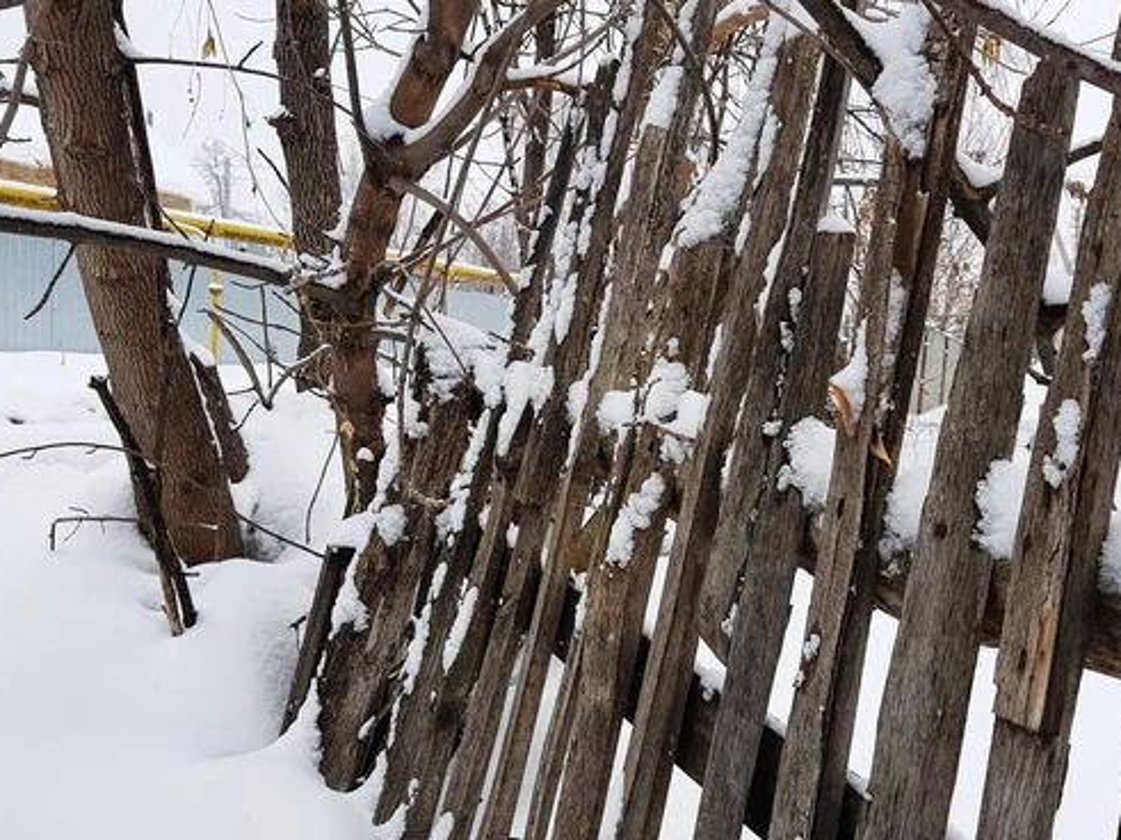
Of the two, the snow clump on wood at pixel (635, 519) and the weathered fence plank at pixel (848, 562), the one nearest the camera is the weathered fence plank.
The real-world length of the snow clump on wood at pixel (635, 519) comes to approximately 0.14 m.
